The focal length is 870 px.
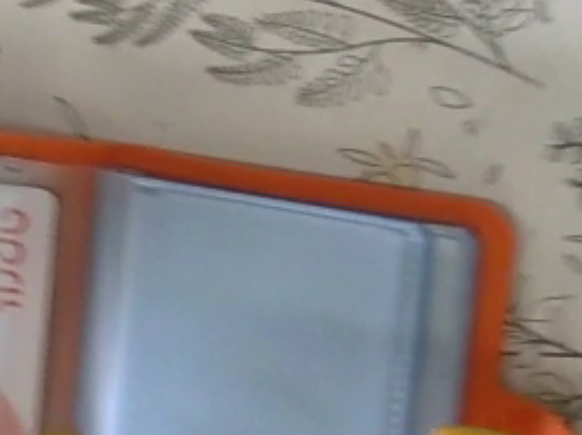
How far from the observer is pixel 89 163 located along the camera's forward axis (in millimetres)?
161

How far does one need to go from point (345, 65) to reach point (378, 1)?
1.2 cm

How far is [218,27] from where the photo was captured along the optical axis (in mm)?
158

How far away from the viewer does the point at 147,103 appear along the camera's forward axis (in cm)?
16.5

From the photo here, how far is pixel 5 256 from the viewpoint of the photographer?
160 millimetres

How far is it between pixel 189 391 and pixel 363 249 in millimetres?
40

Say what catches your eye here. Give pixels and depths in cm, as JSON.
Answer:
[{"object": "card holder", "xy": [267, 325], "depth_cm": 15.1}]

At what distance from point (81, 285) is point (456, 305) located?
0.067m

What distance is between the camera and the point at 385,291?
0.147m

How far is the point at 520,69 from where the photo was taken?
0.464 feet

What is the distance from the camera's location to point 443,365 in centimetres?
14.6

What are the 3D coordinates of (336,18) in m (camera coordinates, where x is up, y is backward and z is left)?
(0.035, -0.151, -0.008)

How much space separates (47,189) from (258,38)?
1.88 inches

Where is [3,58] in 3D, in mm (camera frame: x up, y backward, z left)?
(33, -175, 60)

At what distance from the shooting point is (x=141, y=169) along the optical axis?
0.523ft
